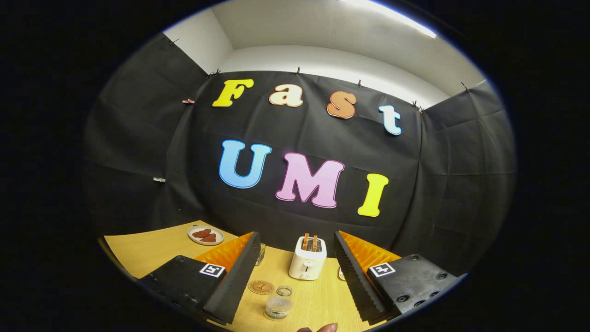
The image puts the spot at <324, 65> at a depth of 1.003m.
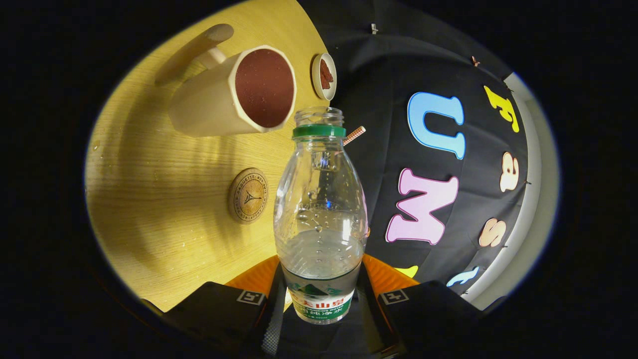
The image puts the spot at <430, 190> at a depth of 0.559m.
